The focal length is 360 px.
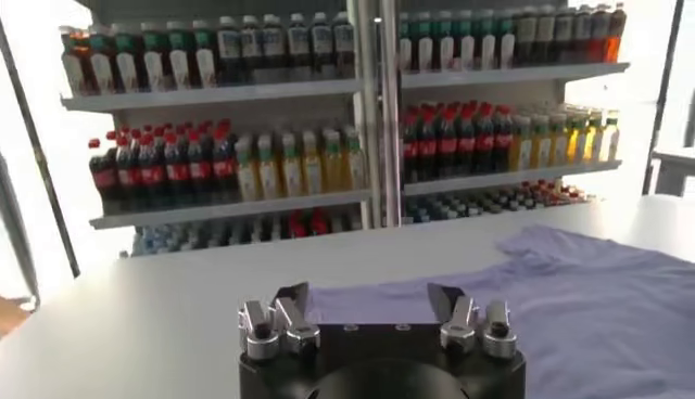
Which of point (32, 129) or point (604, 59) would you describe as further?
point (604, 59)

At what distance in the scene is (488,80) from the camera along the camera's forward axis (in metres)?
1.223

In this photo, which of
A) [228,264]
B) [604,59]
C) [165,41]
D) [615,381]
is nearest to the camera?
[615,381]

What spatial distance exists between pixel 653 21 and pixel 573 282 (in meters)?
1.409

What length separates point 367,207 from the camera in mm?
1468

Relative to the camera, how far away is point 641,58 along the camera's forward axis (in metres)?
1.304

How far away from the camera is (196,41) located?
3.489 feet

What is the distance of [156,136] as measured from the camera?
46.29 inches

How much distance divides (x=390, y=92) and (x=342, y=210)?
55.8 cm

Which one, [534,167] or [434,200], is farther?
[434,200]

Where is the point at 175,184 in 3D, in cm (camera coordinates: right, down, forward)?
(-54.5, -6.4, 113.0)

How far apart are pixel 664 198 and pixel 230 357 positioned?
35.61 inches

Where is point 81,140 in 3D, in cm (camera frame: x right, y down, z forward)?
(-110.0, -26.8, 147.1)

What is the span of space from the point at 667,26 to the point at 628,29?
0.415 feet

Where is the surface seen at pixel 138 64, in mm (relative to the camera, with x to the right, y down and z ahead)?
(-621, -418, 1056)

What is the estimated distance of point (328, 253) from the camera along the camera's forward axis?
61.0 centimetres

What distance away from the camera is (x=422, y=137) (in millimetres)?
1225

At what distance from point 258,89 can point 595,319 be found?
3.279 feet

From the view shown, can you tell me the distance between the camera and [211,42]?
1.067 metres

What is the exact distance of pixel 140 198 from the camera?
1.130 m

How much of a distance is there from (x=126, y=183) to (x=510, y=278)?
43.60 inches

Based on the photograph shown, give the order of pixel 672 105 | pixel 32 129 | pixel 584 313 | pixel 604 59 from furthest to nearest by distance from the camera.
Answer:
pixel 672 105 → pixel 604 59 → pixel 32 129 → pixel 584 313
